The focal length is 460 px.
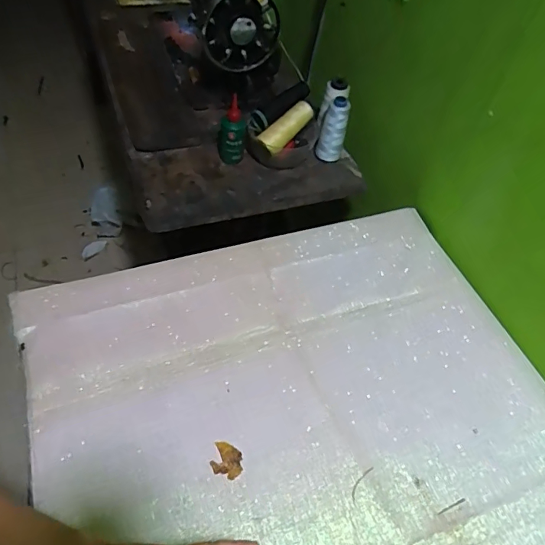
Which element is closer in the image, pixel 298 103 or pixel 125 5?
pixel 298 103

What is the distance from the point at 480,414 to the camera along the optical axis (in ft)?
1.835

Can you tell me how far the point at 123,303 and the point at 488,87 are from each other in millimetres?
529

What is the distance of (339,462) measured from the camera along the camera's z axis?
1.686 ft

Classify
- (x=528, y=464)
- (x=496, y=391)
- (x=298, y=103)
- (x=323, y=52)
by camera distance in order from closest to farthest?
(x=528, y=464) → (x=496, y=391) → (x=298, y=103) → (x=323, y=52)

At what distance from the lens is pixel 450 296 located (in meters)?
0.660

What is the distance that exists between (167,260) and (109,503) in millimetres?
308

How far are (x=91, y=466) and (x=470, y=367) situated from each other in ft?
1.518

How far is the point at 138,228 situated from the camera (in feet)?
4.972

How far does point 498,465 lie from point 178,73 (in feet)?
2.670

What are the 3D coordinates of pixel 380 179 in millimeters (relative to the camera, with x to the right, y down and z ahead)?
(188, -161, 806)

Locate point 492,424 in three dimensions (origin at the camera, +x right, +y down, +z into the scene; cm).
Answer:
(25.9, 17.9, 55.4)

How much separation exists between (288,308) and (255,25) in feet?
1.470

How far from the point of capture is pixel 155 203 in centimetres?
72.6

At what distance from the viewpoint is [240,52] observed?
0.749 m

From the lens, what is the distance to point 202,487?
0.483m

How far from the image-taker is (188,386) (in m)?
0.554

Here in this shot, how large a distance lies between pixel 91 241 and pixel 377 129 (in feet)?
3.511

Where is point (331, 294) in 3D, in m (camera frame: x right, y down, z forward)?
(0.081, 0.031, 0.646)

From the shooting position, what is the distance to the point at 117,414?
20.68 inches

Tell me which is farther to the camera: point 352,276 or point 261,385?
point 352,276

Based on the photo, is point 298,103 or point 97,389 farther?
point 298,103

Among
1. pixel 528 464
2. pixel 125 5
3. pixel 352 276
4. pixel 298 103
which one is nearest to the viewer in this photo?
pixel 528 464
